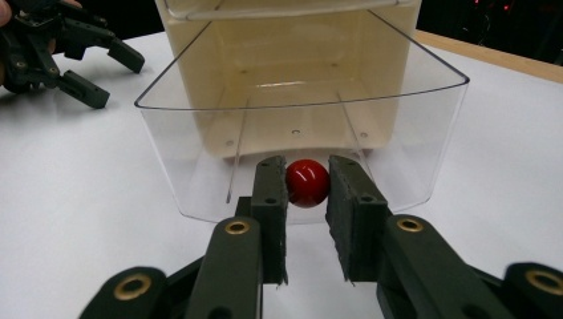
Between pixel (x=81, y=201) and pixel (x=549, y=237), which is at greater depth? -> pixel (x=81, y=201)
Depth order question: does pixel (x=142, y=245) come after pixel (x=90, y=37) going away from the camera? -> no
quick check: pixel (x=485, y=225) or pixel (x=501, y=72) closer to cam? -> pixel (x=485, y=225)
Given 9 cm, is pixel (x=462, y=189) nearer the camera than that? -> no
Pixel (x=501, y=72) is how far from pixel (x=485, y=225), in cm? A rough figure will do. Digits only. -> 22
What's the straight distance from pixel (x=549, y=237) over to pixel (x=90, y=37), in cm? A rough figure will do. Digits only. -> 44
